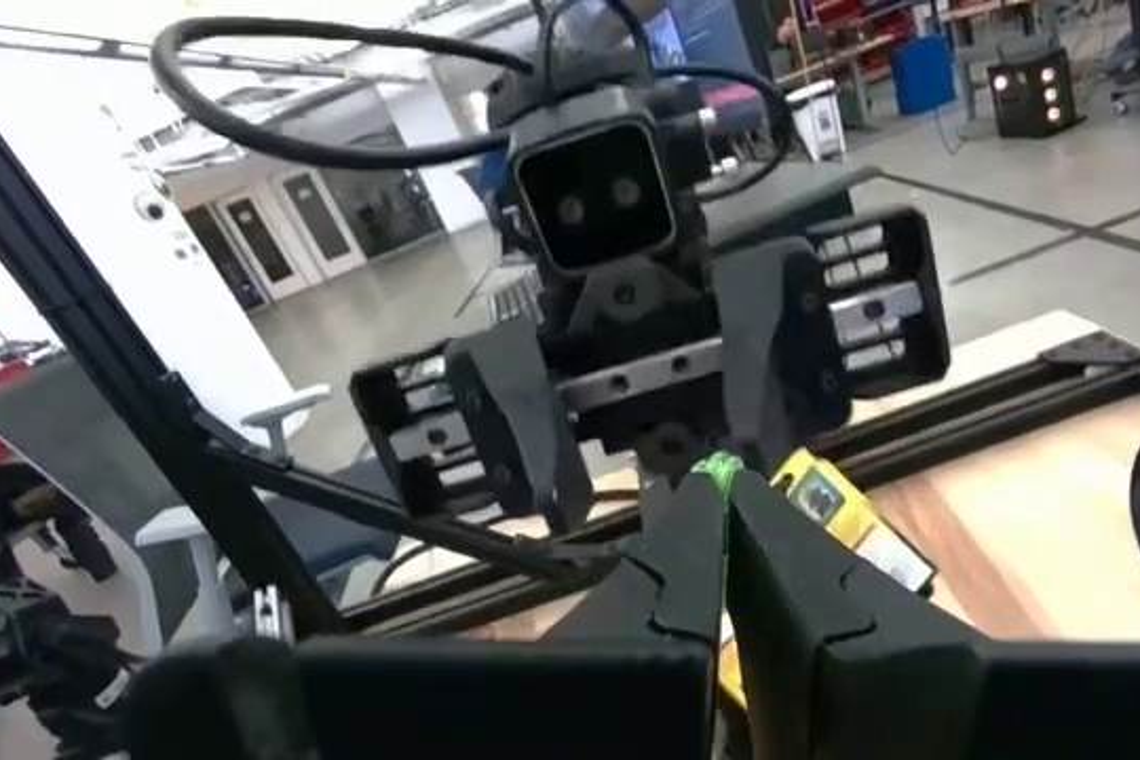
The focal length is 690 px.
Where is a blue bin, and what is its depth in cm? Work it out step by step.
Pixel: (923, 74)
Edges: (893, 79), (950, 71)
Size in pixels = √((950 - 893)² + (79 - 71)²) = 58 px
Real size ≈ 43.3 cm
Depth = focal length × real size / size in pixels = 690 × 43.3 / 58 = 515.1 cm
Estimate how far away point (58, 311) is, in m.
0.469
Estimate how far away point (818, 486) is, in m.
0.439
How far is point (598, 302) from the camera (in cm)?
21.7
